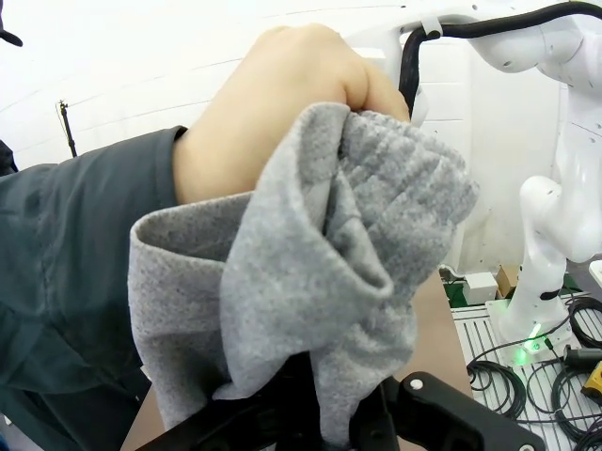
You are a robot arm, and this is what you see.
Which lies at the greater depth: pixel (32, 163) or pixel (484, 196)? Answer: Pixel (32, 163)
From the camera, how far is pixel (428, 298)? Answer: 2.3 ft
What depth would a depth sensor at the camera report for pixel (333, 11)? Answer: 4.5 ft
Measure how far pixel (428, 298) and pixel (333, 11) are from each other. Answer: 4.5 ft
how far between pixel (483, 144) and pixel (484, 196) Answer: 1.0 ft
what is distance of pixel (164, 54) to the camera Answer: 5.1 ft
